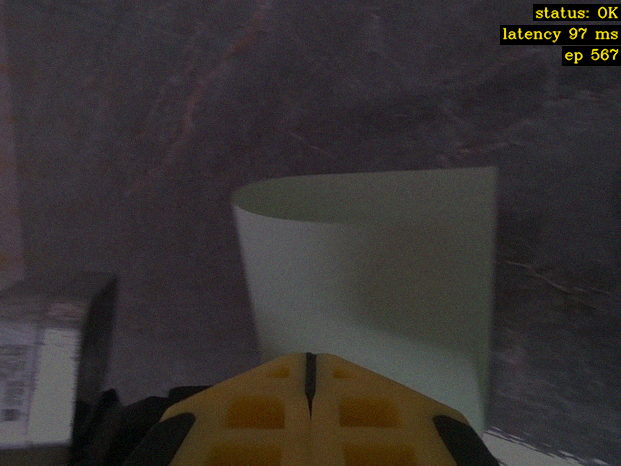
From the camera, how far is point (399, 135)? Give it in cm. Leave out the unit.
12.9
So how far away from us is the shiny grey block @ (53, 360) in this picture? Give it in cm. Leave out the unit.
10.4
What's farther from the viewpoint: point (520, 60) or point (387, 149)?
point (387, 149)
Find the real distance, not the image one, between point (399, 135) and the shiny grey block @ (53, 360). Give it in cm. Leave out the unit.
12.5
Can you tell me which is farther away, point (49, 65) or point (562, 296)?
point (49, 65)
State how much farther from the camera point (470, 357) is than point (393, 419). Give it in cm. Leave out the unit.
4.8
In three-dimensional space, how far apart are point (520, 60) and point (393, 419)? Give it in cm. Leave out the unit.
9.8
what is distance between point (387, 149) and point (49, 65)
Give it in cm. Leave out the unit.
42.0
